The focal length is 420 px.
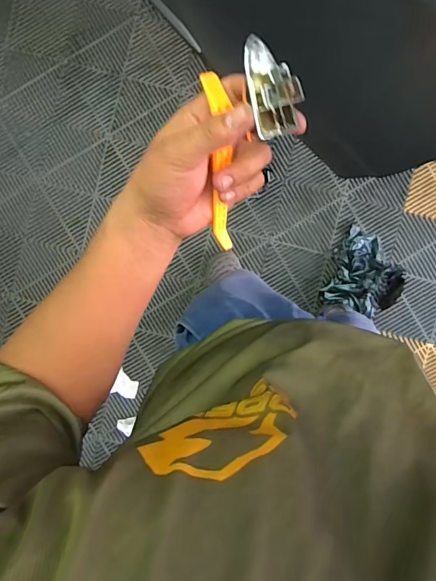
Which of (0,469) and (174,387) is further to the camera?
(174,387)

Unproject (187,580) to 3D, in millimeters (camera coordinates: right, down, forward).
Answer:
(-12, 123, 191)

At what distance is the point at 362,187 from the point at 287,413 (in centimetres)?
119.3

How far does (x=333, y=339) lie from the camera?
431 mm

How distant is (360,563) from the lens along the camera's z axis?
22.5cm

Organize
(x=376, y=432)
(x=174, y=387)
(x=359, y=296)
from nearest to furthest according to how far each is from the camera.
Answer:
(x=376, y=432)
(x=174, y=387)
(x=359, y=296)

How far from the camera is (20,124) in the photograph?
144.7 cm

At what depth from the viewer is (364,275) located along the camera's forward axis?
1286 millimetres

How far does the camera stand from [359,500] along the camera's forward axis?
0.874 ft

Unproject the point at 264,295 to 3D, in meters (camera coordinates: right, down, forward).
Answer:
(0.085, 0.008, 0.752)

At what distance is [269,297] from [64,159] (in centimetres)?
105.9

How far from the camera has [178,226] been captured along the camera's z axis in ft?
1.078

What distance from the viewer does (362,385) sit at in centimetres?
37.0

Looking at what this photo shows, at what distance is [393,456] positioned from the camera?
315 mm

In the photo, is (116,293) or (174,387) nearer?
(116,293)

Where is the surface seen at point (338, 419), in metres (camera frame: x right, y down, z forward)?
(0.094, 0.100, 0.329)

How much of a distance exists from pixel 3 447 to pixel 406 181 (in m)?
1.352

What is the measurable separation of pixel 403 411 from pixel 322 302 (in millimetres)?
989

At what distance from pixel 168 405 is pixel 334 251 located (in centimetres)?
109.3

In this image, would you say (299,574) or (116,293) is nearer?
(299,574)

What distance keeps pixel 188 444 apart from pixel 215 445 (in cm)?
1.7

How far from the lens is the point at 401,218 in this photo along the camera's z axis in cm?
133.1

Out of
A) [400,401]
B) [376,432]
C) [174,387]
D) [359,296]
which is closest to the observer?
[376,432]
